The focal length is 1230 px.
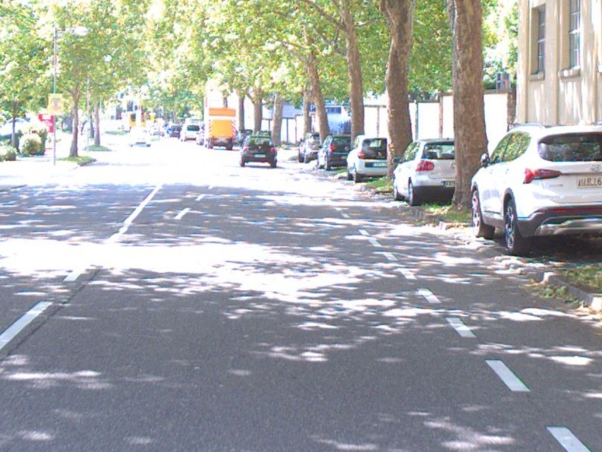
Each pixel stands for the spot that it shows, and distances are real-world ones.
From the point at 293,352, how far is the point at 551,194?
7742mm

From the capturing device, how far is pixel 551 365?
27.7 ft

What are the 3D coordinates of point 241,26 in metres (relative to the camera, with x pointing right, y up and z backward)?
(-2.70, 8.64, -55.36)

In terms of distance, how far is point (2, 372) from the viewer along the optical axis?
7934 mm

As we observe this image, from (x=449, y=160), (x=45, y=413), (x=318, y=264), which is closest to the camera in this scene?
(x=45, y=413)

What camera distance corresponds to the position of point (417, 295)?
12.0m

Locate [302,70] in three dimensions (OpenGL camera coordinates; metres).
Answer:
(0.07, 7.58, -62.22)

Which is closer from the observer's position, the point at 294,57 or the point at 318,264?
the point at 318,264

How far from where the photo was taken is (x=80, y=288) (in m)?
12.0

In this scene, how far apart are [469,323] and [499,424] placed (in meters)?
3.54

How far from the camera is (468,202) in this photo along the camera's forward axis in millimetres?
23212

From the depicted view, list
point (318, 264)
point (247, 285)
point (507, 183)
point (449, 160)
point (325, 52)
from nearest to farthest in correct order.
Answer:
point (247, 285), point (318, 264), point (507, 183), point (449, 160), point (325, 52)

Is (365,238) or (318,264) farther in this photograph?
(365,238)

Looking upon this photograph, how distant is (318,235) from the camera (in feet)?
60.7

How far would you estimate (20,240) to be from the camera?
17.4 meters

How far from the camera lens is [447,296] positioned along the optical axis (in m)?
12.0

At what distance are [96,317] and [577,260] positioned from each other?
739cm

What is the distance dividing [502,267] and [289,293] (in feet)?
12.9

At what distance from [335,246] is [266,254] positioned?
178cm

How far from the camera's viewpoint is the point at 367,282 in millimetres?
12931

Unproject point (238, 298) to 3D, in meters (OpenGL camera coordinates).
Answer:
(-0.58, -0.64, -11.48)

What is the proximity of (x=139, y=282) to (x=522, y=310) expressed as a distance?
3.88 metres

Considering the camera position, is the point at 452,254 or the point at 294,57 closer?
the point at 452,254
